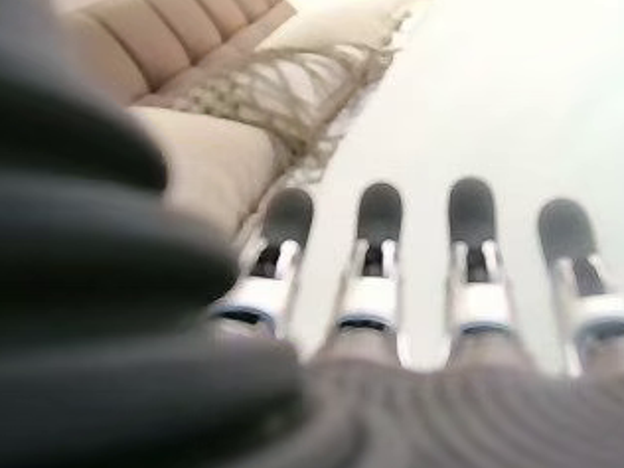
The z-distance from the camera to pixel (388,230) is 14 cm.
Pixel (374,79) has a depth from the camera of 113 cm.
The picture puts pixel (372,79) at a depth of 112 cm.
